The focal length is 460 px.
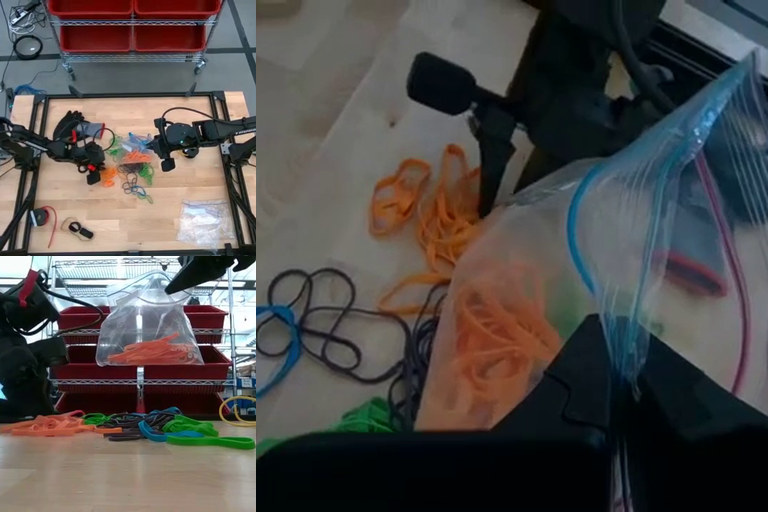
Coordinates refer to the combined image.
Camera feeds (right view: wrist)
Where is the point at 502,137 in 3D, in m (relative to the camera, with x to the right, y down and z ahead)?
(-0.005, -0.082, 0.322)

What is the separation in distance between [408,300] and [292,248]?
0.273ft

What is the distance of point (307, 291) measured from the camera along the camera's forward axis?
315 millimetres

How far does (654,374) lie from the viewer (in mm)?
71

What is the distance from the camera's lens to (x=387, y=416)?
288 millimetres

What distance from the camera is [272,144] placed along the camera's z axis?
35.6 centimetres

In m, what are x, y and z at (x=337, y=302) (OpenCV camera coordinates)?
(-0.113, 0.030, 0.317)

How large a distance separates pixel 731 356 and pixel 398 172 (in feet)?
1.071

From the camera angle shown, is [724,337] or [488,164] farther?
[724,337]

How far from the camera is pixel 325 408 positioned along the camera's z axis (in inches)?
11.26

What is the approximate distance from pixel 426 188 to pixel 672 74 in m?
0.295

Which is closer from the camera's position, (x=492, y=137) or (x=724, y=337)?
(x=492, y=137)

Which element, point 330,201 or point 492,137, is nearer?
point 492,137

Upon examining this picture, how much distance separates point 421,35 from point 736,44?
1.569ft

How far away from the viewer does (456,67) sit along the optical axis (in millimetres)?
307

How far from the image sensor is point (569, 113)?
27.0 cm

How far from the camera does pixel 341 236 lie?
0.339 meters

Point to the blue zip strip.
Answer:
[572, 228]
